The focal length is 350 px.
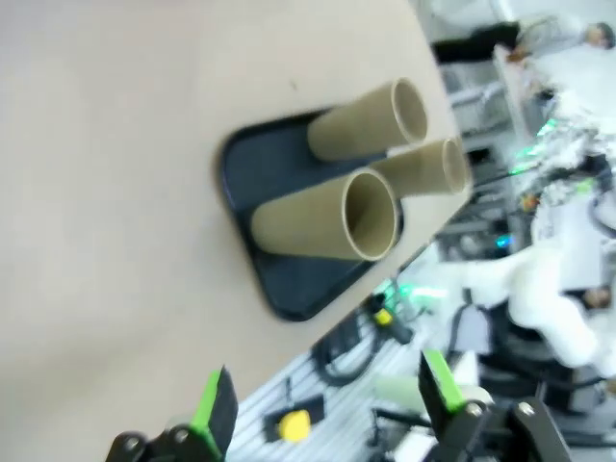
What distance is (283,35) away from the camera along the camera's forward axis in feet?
1.517

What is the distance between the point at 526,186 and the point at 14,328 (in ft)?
7.842

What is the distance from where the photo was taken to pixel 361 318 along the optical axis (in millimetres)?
780

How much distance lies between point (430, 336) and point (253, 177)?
83.1 cm

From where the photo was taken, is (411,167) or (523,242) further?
(523,242)

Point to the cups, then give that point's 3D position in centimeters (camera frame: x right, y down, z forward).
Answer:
[327,226], at (1.8, -0.9, 32.4)

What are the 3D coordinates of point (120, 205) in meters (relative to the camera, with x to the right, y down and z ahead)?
(-0.186, -0.031, 0.315)

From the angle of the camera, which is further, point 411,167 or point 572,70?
point 572,70

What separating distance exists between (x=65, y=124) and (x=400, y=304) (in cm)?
84.0

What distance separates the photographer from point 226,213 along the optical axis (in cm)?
39.9

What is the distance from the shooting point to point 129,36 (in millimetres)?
312

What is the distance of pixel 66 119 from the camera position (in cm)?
27.3

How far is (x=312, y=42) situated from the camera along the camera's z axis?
50.2 centimetres

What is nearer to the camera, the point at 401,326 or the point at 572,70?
the point at 401,326

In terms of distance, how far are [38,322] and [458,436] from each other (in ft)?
1.111

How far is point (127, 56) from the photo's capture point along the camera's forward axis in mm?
312

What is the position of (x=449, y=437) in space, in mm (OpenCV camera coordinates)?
(36, 50, 73)

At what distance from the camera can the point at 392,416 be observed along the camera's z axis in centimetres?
65.8
